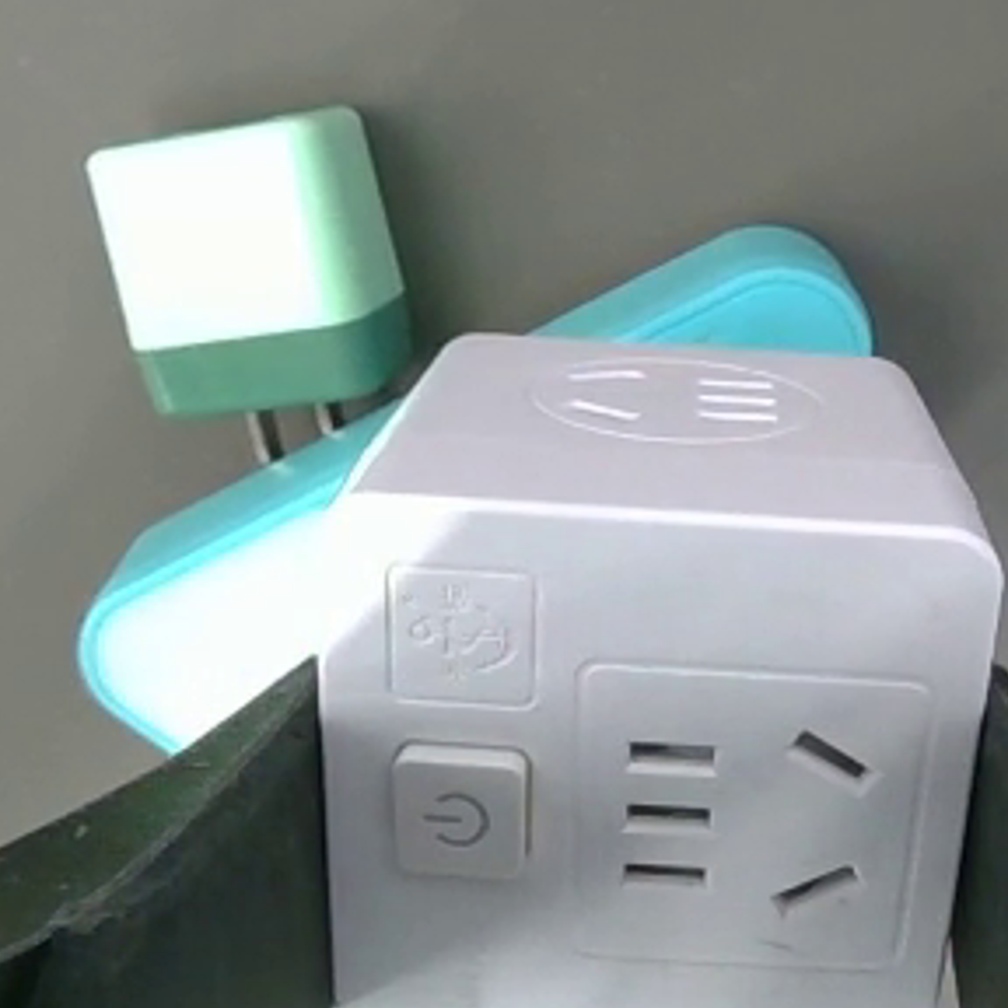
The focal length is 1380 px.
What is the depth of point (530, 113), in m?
0.228
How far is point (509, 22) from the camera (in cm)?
22.3
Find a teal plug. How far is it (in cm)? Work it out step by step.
Location: (246, 236)
Edges: (225, 132), (280, 406)
Size in pixels = √((280 - 225)² + (406 - 132)²) = 279 px
Real size ≈ 4.4 cm
Depth = focal length × real size / size in pixels = 1380 × 4.4 / 279 = 21.8 cm
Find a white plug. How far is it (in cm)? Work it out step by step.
Location: (659, 603)
Edges: (324, 688), (978, 727)
Size in pixels = √((978 - 324)² + (727 - 688)²) = 655 px
Real size ≈ 5.6 cm
Depth = focal length × real size / size in pixels = 1380 × 5.6 / 655 = 11.8 cm
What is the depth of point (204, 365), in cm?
22.4
